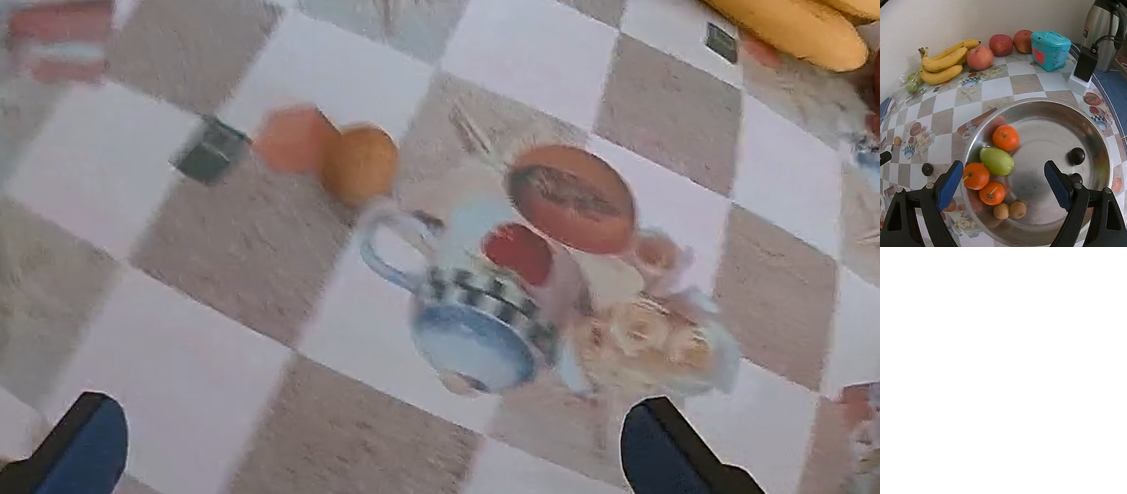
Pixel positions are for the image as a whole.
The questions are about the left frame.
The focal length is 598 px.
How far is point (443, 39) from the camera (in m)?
0.239
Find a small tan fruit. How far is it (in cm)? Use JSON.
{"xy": [359, 164], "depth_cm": 19.3}
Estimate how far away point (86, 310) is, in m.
0.189
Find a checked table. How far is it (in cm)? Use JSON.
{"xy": [359, 7], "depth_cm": 24.3}
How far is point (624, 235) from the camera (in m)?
0.210
